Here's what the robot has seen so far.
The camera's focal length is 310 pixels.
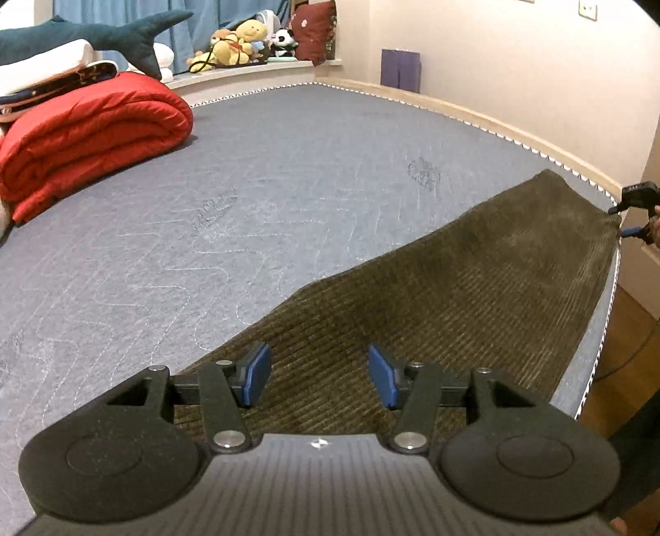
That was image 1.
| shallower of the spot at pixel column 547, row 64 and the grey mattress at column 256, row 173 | The grey mattress at column 256, row 173 |
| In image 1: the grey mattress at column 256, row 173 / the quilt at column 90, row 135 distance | 42.8 centimetres |
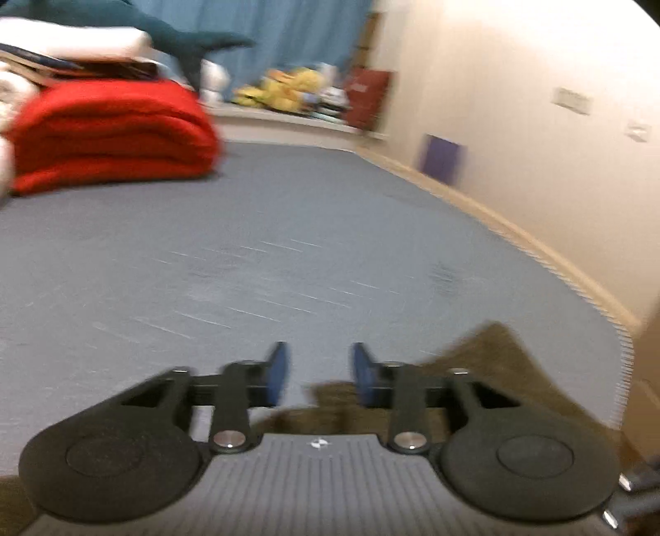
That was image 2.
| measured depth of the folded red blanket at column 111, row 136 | 50.5 centimetres |
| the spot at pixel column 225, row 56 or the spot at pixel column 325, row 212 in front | The spot at pixel column 325, row 212 |
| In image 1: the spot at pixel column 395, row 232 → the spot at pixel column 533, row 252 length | 19.7 centimetres |
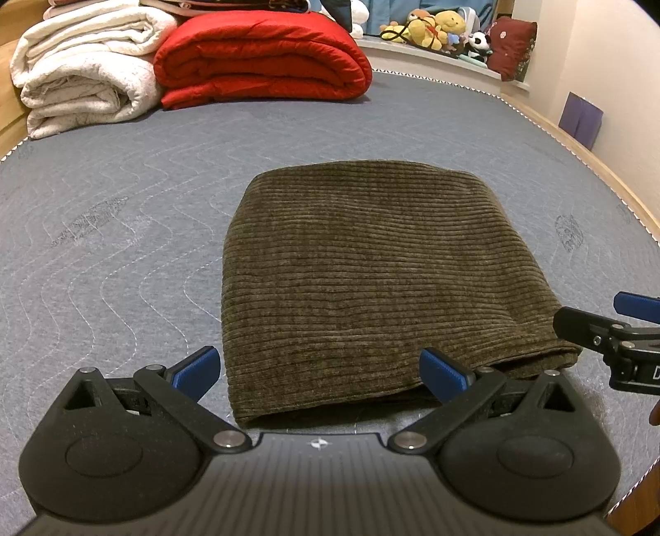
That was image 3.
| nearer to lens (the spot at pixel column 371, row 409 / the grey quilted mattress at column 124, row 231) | The spot at pixel column 371, row 409 |
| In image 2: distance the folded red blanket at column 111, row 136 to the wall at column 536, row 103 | 162.6 centimetres |
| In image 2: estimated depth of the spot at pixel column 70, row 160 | 48.3 centimetres |
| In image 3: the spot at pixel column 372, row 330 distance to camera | 21.3 centimetres |
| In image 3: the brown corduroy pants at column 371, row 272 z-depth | 24.7 centimetres |
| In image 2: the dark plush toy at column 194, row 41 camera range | 60.5 centimetres |
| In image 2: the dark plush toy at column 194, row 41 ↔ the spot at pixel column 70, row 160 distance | 45.1 centimetres |
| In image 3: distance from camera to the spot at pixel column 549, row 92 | 111.2 centimetres |
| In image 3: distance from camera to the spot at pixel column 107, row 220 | 35.2 centimetres |
